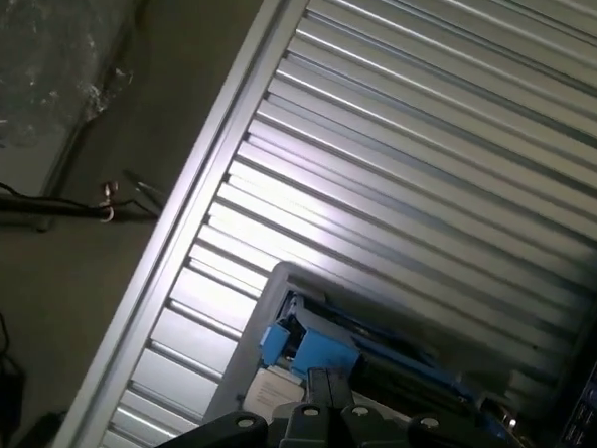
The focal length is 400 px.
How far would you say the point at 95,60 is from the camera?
1078 mm

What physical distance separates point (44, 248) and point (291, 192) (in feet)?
3.825

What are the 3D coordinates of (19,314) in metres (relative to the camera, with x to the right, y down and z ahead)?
(-0.858, 0.279, 1.197)

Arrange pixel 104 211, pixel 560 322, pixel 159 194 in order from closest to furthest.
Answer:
pixel 560 322
pixel 104 211
pixel 159 194

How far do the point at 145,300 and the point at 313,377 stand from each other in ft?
0.805

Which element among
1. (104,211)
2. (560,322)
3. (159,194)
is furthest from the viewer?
(159,194)

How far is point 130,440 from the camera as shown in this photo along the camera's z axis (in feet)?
1.102

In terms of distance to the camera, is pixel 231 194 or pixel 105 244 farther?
pixel 105 244

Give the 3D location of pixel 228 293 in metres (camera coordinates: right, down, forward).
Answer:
(-0.060, 0.059, 0.338)

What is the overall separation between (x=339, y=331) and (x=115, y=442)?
0.258 m

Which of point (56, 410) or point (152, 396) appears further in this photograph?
point (56, 410)

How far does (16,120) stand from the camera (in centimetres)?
107.8

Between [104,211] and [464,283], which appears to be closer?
[464,283]

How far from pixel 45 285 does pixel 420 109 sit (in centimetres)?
126.3

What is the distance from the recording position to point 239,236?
1.119ft

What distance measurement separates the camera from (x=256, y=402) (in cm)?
31.0

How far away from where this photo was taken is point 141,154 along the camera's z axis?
3.853 feet

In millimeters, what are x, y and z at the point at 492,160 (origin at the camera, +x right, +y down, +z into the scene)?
(164, -54, 334)

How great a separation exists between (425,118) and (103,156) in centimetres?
109.9

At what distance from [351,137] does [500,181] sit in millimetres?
130

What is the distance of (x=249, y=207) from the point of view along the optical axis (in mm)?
341

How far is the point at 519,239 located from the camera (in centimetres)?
33.0

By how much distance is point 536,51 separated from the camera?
337 millimetres
